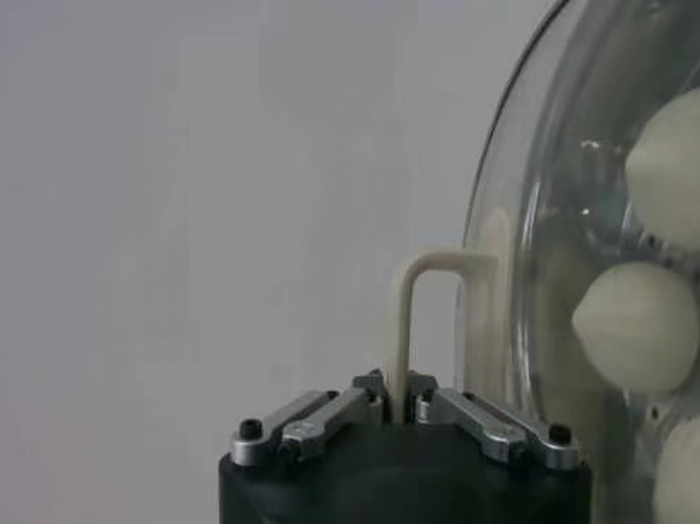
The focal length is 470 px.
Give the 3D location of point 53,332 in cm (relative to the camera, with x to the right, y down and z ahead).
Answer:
(-30.0, 7.2, 48.8)

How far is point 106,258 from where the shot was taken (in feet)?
1.595

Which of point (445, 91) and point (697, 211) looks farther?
point (445, 91)

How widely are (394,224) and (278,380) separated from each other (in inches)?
7.95

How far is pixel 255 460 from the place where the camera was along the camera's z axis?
0.146 m

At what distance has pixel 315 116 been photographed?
0.481m

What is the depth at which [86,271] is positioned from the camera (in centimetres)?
48.7

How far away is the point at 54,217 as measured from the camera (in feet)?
1.586

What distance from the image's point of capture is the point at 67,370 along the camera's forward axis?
1.602 ft

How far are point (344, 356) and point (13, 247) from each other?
1.148ft

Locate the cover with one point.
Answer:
[543,215]

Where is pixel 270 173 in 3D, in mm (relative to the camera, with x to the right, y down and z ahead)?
(-80, -90, 481)

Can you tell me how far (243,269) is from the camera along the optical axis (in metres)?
0.492

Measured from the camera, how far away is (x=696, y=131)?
0.704ft

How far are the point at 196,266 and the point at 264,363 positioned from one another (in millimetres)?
122

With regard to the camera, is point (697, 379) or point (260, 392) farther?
point (260, 392)

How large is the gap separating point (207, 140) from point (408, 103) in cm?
20.8

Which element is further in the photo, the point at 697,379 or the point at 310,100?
the point at 310,100
